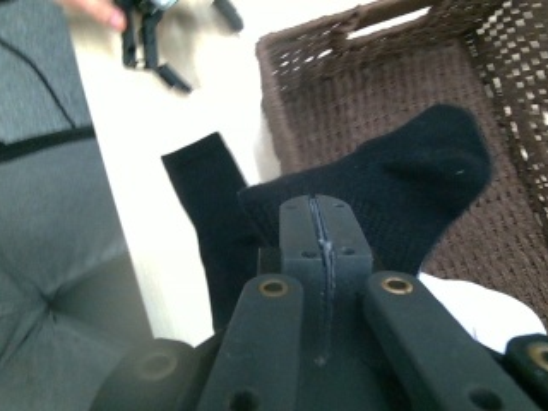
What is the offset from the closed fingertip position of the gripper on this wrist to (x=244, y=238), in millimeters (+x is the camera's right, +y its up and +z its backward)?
(-41, -26, -277)

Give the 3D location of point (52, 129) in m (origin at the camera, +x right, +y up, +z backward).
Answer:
(-0.701, 0.241, -1.176)

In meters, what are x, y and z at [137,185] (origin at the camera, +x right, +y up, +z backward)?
(-0.149, 0.022, -0.409)

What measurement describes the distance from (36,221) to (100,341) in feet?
0.604

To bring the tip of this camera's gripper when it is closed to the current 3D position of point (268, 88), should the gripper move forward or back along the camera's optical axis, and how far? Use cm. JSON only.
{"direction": "forward", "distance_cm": 19.8}

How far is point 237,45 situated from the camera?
429 mm

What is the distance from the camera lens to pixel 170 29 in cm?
43.4

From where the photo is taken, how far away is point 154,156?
0.413 meters

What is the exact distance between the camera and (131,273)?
1.874 ft

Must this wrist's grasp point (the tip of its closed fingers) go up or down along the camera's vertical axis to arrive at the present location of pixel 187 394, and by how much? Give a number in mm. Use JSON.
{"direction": "down", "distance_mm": 18}

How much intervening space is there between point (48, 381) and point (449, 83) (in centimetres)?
60.4

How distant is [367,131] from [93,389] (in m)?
0.455

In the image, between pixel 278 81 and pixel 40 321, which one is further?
pixel 40 321

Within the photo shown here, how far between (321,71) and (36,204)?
1.346 feet

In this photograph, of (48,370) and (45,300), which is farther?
(45,300)

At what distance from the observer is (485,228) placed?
1.276 feet

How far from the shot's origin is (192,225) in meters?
0.400

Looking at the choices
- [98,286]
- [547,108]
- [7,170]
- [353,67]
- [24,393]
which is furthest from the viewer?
[98,286]

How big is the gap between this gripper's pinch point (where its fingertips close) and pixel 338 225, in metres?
0.018

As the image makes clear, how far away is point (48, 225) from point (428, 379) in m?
0.560

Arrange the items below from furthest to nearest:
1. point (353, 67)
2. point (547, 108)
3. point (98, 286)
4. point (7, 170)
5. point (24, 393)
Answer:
1. point (98, 286)
2. point (7, 170)
3. point (24, 393)
4. point (353, 67)
5. point (547, 108)

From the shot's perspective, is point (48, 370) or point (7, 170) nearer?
point (48, 370)

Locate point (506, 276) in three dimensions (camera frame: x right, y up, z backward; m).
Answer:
(0.241, -0.074, -0.381)

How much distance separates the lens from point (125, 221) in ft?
1.325

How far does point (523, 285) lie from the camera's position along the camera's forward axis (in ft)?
1.243

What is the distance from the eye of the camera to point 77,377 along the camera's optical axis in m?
0.471

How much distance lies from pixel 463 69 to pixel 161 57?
34.4cm
